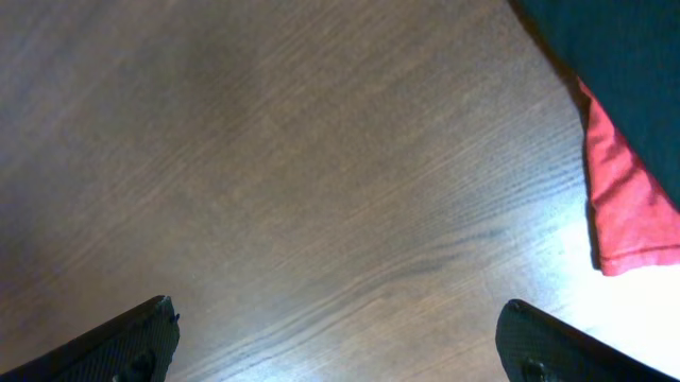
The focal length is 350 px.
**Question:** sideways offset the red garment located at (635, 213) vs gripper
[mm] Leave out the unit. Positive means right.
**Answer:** 197

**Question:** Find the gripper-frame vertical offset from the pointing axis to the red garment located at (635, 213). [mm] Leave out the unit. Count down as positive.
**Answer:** 37

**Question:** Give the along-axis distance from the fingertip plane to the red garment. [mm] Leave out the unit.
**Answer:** 128

